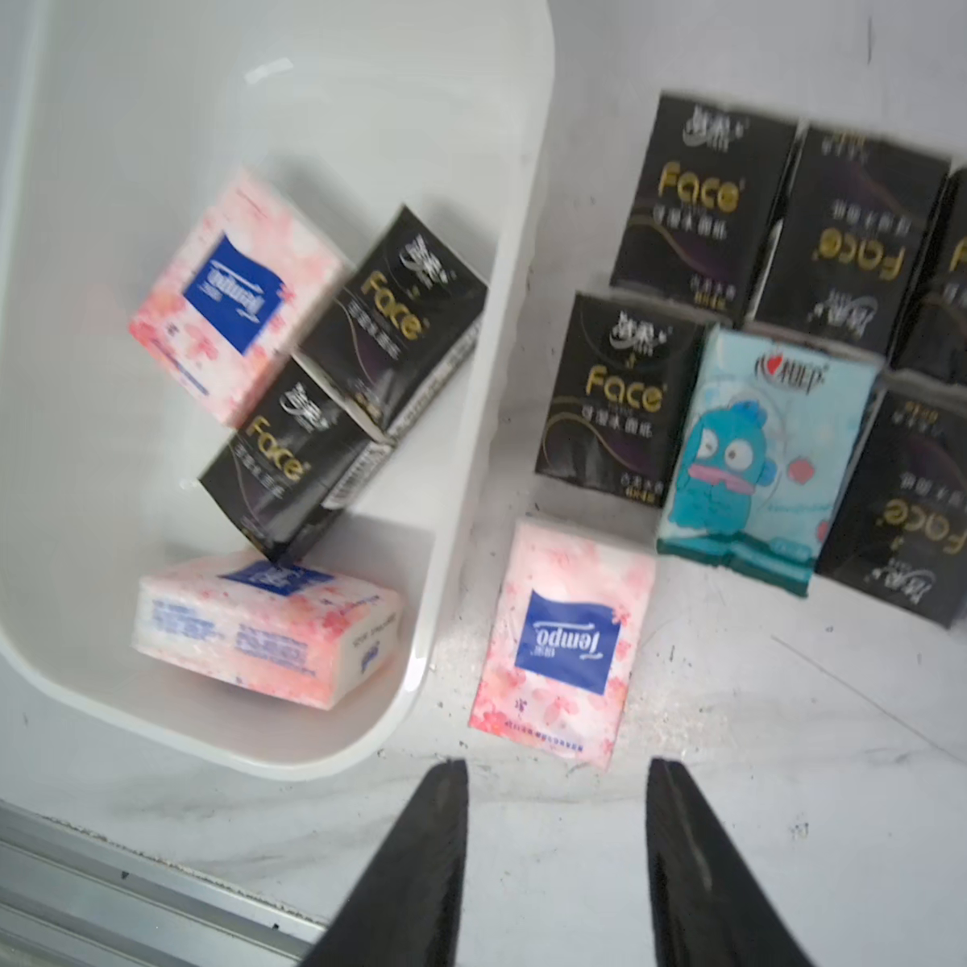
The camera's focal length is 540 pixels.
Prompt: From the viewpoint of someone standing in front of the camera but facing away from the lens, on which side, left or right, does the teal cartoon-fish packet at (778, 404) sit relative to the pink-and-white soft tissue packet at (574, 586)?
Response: right

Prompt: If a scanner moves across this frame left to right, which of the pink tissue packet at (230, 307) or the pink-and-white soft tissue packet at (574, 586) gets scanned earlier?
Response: the pink tissue packet

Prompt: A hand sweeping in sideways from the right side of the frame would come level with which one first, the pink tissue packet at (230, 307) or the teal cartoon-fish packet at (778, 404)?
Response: the teal cartoon-fish packet

